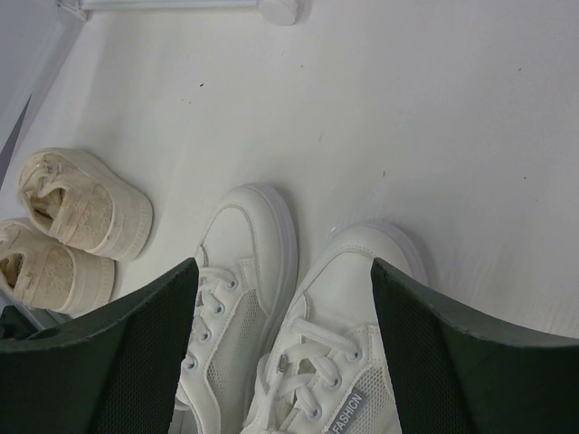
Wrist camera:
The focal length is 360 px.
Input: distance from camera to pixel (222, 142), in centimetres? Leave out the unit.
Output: 35.3
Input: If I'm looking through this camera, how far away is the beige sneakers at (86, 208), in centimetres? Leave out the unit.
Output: 34.2
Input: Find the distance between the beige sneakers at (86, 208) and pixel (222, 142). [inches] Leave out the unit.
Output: 5.8
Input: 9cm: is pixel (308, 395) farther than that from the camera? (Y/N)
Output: Y
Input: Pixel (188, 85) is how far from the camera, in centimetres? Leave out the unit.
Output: 39.4
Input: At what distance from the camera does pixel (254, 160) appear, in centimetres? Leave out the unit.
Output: 32.8
